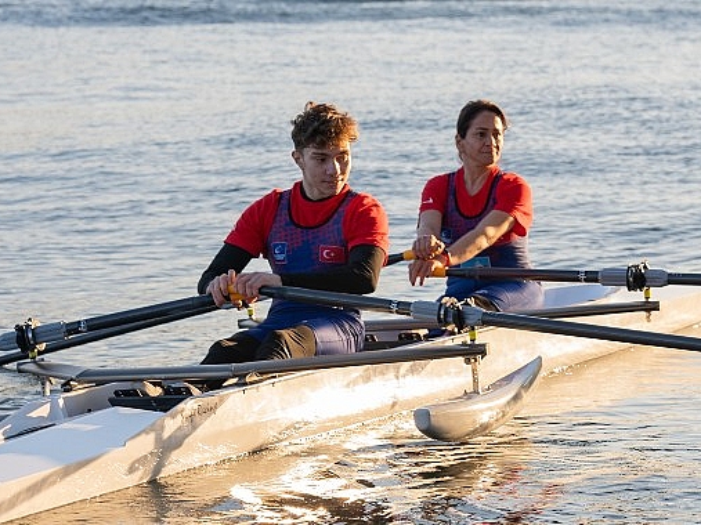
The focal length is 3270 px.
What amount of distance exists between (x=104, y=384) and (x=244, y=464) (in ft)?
2.51

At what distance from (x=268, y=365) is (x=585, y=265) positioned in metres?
11.1

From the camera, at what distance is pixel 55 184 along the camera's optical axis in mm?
32656

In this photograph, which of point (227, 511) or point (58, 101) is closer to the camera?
point (227, 511)

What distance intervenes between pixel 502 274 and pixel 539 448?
2.02m

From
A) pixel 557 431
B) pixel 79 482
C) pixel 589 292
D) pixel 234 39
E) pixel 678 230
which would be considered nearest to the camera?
pixel 79 482

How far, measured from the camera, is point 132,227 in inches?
1117

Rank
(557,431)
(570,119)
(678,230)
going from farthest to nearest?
(570,119) > (678,230) > (557,431)

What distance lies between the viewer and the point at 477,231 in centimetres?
1772

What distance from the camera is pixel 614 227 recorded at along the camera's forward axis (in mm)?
28328

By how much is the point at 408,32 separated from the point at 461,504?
54.8m

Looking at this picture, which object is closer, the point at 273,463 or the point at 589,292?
the point at 273,463

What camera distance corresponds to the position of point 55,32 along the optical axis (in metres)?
68.3

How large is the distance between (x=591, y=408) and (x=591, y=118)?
2380 centimetres

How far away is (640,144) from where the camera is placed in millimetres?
37406

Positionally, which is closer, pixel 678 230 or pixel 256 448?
pixel 256 448

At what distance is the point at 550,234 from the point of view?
27.7m

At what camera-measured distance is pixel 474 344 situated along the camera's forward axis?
15.7m

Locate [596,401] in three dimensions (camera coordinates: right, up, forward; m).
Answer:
(1.36, -0.77, 18.08)

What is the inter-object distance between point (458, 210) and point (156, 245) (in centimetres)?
885

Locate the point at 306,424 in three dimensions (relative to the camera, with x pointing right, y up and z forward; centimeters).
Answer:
(-21, -78, 1577)

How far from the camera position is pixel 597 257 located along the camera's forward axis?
26.0 m

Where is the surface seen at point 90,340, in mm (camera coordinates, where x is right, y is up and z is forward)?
(-1294, -389, 16297)
